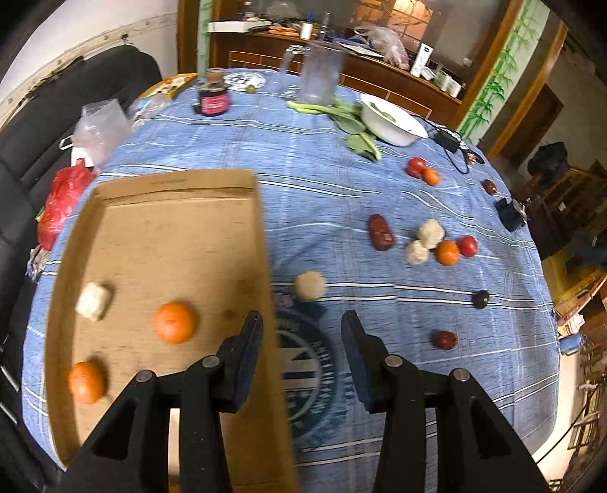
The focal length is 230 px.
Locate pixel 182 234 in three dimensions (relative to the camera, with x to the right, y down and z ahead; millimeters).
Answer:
(-125, -22, 220)

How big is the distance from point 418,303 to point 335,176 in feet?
0.66

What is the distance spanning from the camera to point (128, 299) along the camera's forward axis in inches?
6.75

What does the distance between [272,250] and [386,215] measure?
159 millimetres

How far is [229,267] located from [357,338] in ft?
0.50

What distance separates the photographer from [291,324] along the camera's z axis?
0.20 m

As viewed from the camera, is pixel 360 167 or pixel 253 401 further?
pixel 360 167

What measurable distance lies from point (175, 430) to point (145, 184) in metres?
0.25

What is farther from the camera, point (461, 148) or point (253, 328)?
point (461, 148)

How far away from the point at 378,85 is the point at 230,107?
2.331 ft

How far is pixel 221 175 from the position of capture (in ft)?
0.75

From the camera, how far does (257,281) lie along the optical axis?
21.2cm

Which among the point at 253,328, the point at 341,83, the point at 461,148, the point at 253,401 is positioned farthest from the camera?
the point at 341,83

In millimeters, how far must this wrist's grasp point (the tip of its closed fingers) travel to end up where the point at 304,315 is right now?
80

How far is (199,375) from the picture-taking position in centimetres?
6.8

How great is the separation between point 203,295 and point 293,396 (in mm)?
117

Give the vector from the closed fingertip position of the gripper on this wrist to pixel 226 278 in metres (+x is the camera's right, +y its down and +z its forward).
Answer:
(-0.070, -0.013, 0.077)

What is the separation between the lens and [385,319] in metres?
0.22

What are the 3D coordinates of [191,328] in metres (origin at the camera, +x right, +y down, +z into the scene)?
(-0.088, 0.057, 0.162)

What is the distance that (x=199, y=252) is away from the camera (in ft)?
0.70

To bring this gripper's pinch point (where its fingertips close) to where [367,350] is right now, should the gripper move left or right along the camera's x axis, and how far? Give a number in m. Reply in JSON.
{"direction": "right", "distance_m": 0.026}

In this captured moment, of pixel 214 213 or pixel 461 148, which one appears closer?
pixel 214 213

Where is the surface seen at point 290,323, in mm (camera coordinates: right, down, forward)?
(-11, 60, 203)

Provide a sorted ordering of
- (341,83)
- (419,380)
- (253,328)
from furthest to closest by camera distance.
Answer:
(341,83) → (253,328) → (419,380)

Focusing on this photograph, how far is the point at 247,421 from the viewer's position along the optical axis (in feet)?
0.48

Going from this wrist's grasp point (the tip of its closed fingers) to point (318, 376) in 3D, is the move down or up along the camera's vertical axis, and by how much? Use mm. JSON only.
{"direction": "down", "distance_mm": 70}

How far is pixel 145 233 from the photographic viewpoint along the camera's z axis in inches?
8.25
